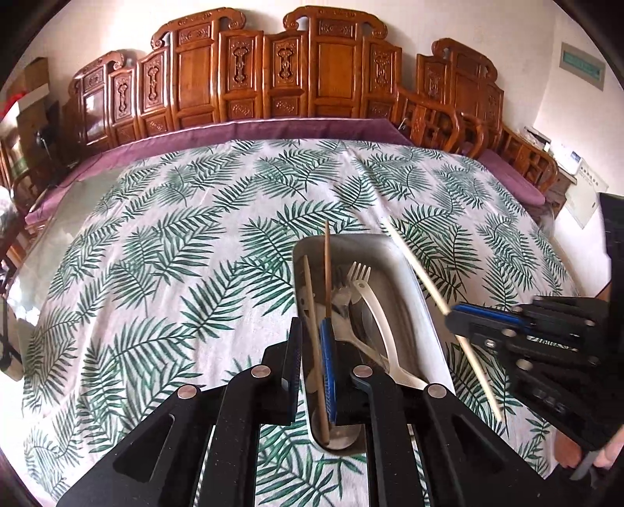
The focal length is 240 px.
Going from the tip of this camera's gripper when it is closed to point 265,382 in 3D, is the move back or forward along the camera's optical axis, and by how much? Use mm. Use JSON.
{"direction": "back", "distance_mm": 55}

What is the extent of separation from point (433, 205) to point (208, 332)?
0.427 m

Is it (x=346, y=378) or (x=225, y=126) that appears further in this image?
(x=225, y=126)

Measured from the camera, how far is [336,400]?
0.070 metres

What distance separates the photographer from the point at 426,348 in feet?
0.661

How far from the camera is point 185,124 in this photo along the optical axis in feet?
3.175

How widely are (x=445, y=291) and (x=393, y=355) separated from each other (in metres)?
0.137

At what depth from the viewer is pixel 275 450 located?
165mm

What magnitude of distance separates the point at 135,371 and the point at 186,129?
3.874 ft

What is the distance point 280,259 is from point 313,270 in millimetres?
57

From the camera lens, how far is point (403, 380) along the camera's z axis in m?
0.197

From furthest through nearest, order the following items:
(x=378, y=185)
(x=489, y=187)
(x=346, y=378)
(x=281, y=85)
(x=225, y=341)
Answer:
(x=281, y=85) → (x=489, y=187) → (x=378, y=185) → (x=225, y=341) → (x=346, y=378)

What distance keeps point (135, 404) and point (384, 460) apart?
25.8cm

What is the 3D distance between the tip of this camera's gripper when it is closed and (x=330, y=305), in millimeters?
112

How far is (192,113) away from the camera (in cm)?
93.7

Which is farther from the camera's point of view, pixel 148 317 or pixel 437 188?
pixel 437 188

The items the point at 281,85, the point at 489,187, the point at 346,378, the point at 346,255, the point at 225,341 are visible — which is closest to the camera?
the point at 346,378

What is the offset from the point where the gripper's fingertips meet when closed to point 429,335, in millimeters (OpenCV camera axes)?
(109, 30, 66)

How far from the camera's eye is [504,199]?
48.0cm

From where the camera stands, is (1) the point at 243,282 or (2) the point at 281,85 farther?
(2) the point at 281,85

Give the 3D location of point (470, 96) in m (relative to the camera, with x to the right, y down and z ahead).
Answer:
(0.961, -1.028, 0.937)

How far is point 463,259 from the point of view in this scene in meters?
0.322

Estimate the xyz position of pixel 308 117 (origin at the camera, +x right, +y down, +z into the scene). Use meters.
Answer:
(-0.017, -0.739, 1.036)

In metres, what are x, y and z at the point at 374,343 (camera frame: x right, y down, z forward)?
(0.062, 0.077, 0.223)

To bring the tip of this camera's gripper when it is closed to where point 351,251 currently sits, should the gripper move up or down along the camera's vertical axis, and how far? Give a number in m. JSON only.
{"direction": "up", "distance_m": 0.051}

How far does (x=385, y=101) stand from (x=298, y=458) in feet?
4.540

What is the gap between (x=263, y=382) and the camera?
7.6cm
